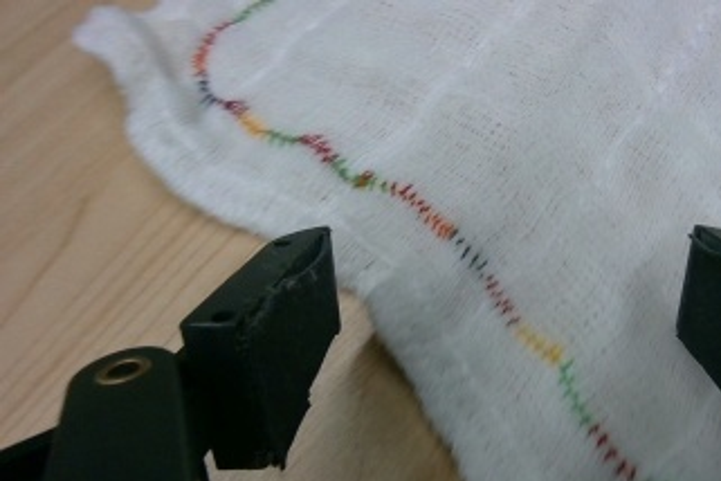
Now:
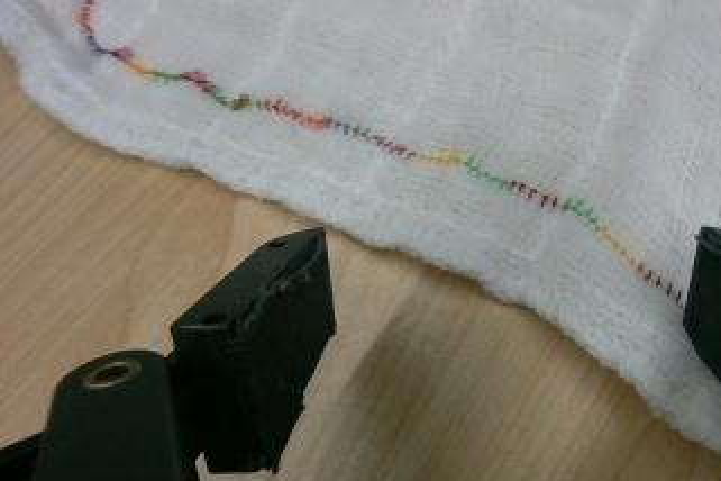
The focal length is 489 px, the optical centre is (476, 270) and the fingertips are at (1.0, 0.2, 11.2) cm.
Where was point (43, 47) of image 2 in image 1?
[156, 91]
